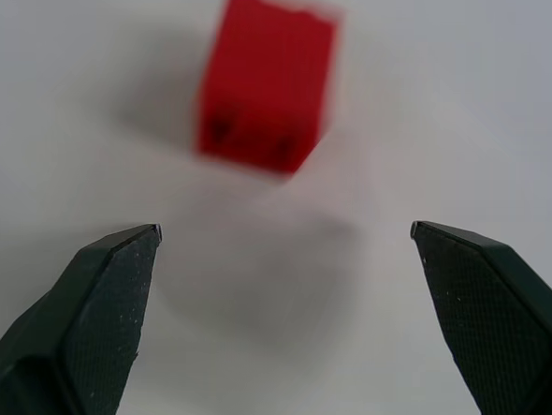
Input: Determine the distance from the red cube at (268, 81) to pixel (282, 166). In centimeters, please. Digits only.
Output: 3.2
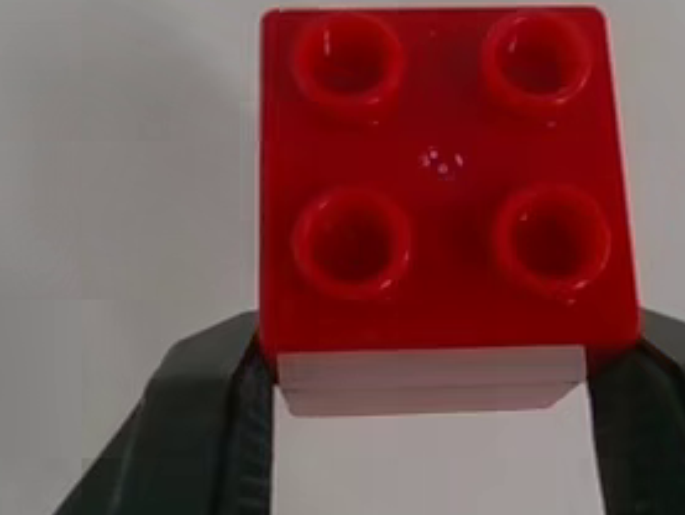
Input: Determine the distance from the red cube at (443, 181) to pixel (406, 85). In centimeters, please. Digits only.
Output: 1.0
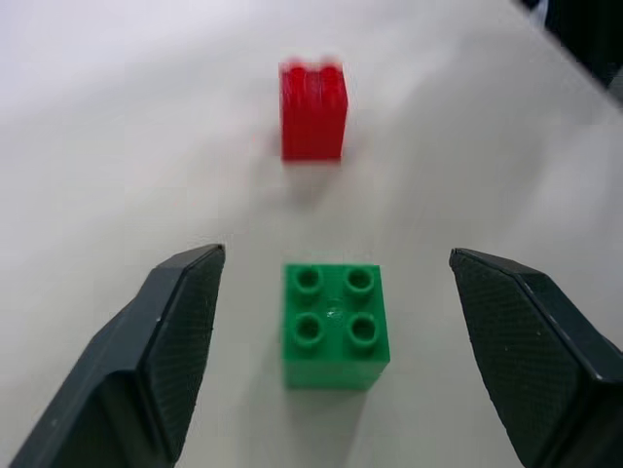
Input: Determine the distance from the green cube at (335, 326) to pixel (567, 364). In centimeters, please. Digits only.
Output: 6.9
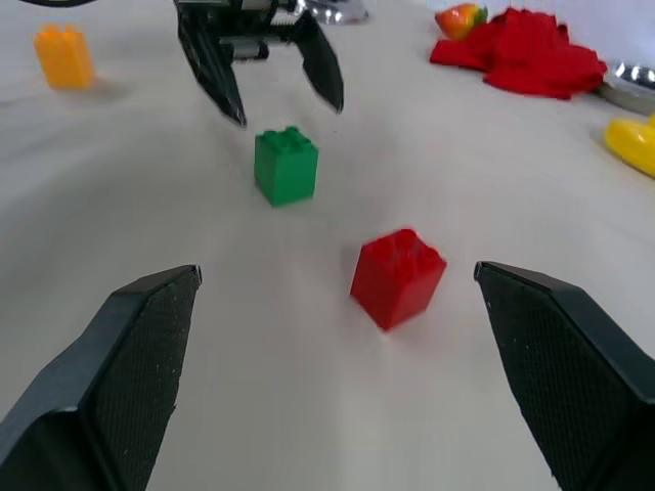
Input: Determine the distance from the red cube at (397, 278) to pixel (438, 324). In centimeters, please. Digits only.
Output: 5.1
